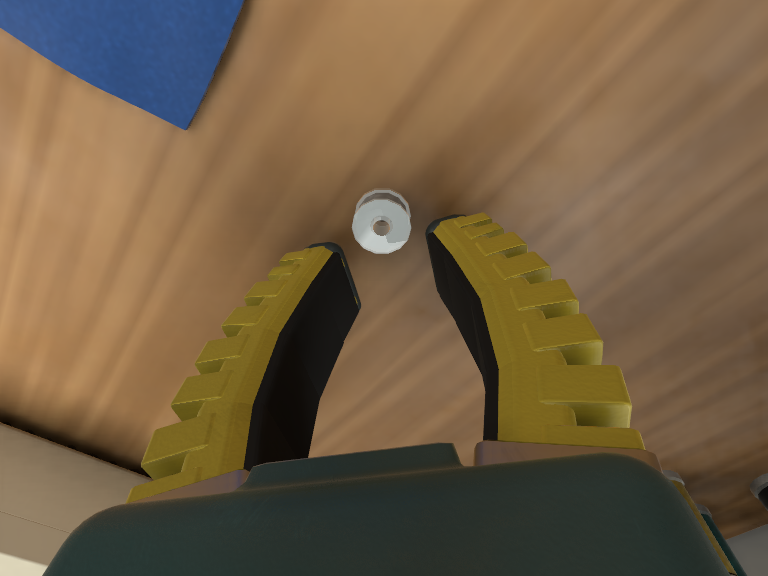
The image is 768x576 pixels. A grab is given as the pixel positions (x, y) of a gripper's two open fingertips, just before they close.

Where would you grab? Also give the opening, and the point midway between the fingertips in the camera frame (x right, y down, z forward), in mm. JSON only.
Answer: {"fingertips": [[322, 211], [440, 223]], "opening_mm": 43, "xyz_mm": [-1, -26, 148]}

